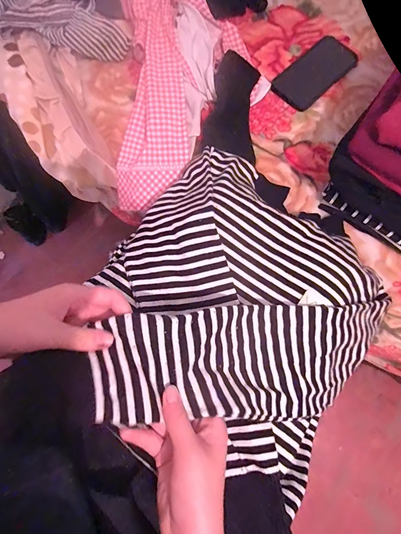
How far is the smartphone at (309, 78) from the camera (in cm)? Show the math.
Edge pixels: (284, 100), (346, 46)
Physical size parallel to the image plane ≈ 14.7 cm
Size in the image = sqrt((346 - 284)^2 + (100 - 46)^2) = 82 px
Focal length ≈ 290 px
Distance from the camera = focal length * physical size / size in the image = 290 * 14.7 / 82 = 52.0 cm
